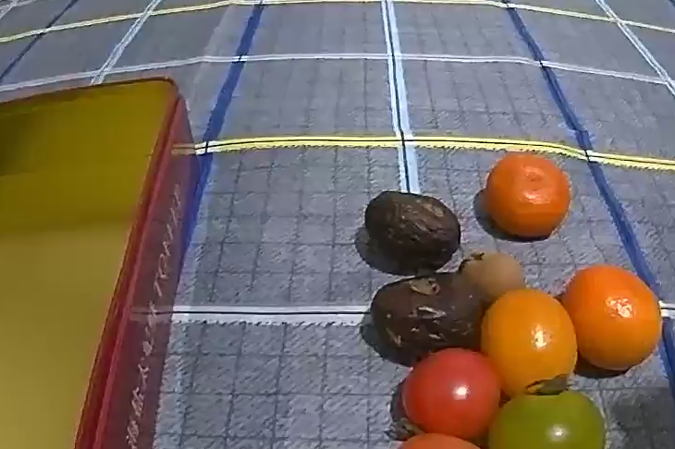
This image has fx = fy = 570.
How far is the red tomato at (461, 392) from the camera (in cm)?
18.0
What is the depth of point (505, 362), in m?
0.177
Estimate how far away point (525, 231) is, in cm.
23.1
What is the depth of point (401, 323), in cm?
18.6
